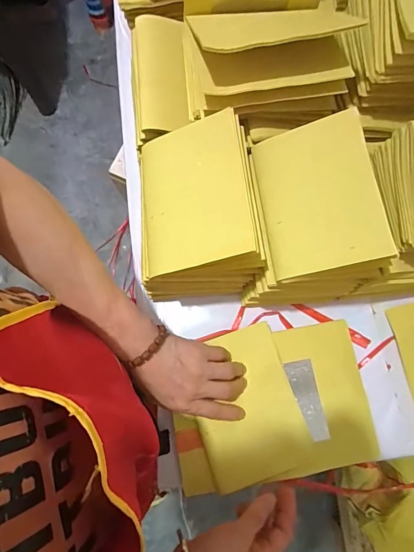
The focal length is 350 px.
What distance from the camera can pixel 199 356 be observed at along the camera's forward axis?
361 mm

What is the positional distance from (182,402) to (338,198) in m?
0.254

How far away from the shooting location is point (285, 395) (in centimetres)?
40.7

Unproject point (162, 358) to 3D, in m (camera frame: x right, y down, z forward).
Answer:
(-0.044, 0.081, 0.347)

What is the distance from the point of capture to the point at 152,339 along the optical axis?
1.128ft

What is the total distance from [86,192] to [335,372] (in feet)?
4.321

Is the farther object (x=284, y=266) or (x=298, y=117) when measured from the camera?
(x=298, y=117)

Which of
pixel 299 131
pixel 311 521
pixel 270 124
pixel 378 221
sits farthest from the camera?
pixel 311 521

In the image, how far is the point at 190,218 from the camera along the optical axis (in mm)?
354

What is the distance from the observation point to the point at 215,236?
334 millimetres

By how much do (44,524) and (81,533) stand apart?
32 mm

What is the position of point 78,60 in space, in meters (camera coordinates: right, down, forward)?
(-0.618, -1.033, 1.685)

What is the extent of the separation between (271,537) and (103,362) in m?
0.228

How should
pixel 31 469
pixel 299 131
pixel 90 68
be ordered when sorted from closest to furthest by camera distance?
pixel 31 469
pixel 299 131
pixel 90 68

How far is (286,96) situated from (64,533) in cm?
40.4

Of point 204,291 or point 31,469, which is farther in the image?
point 204,291

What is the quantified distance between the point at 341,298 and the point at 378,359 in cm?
8.7

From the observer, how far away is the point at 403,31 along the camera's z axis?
12.57 inches

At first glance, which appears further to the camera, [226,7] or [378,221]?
[226,7]

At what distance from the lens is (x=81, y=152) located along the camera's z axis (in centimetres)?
153.7

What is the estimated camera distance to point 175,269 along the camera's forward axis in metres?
0.337

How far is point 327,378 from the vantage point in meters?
0.423

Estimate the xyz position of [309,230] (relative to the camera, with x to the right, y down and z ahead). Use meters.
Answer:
(0.102, -0.045, 0.348)
